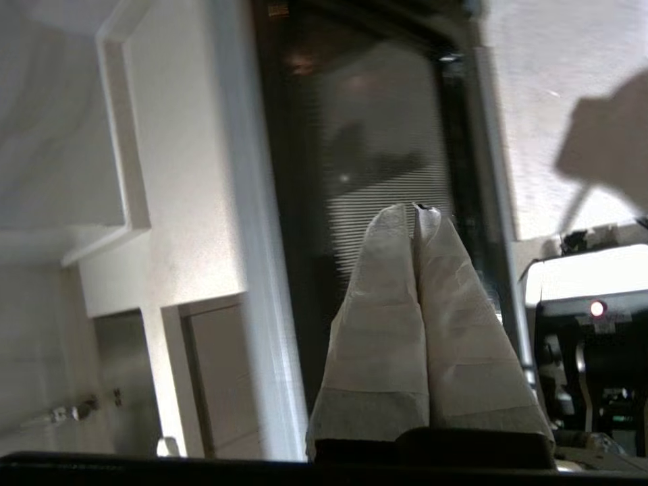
Which one is farther, camera-wise: the surface at 161,79 or the surface at 487,67?
Of the surface at 161,79 and the surface at 487,67, the one with the larger depth is the surface at 161,79.
distance camera the surface at 76,154
Measured from the camera, the surface at 76,154 is 0.98 m away.
Let me know the depth of the surface at 592,198.
The z-distance from the camera to the surface at 592,198 is 0.35 m.
How far is the surface at 487,67 from the surface at 161,79?
The distance from the surface at 487,67 to the surface at 161,79 is 0.70 m.
what is distance of the surface at 526,204 to the camera
The z-distance from the camera to the surface at 526,204 is 0.39 m.
The surface at 52,131 — depth?
Measured from the camera, the surface at 52,131 is 0.96 m away.
What is the distance between the surface at 526,204 and the surface at 76,154, measured point to point?
The estimated distance from the surface at 76,154 to the surface at 526,204 is 0.94 m.
